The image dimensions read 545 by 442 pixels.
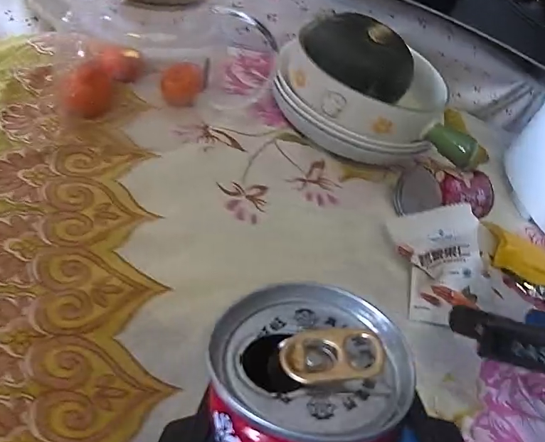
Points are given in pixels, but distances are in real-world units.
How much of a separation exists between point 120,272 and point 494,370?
27.1cm

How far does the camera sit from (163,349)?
225 mm

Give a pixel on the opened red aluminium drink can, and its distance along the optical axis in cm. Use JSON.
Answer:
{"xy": [308, 396], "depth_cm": 8.5}

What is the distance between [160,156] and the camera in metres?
0.32

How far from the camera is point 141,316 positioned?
233mm

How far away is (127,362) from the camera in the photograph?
0.21 meters

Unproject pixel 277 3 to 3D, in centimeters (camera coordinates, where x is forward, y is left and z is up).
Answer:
(42.5, -0.2, 23.2)

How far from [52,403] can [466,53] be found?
22.17 inches

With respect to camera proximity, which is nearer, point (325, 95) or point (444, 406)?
point (444, 406)

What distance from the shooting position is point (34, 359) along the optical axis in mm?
195

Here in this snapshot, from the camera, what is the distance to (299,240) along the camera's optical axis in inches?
12.17

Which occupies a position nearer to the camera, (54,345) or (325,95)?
(54,345)

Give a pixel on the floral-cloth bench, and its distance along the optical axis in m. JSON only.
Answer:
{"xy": [59, 268], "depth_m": 0.234}

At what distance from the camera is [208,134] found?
35.0cm

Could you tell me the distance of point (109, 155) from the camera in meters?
0.30

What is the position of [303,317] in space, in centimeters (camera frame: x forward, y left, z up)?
(10.0, -0.7, -2.3)

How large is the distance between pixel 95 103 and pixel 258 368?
290mm

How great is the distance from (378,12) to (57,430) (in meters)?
0.49

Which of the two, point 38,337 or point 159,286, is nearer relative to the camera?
point 38,337
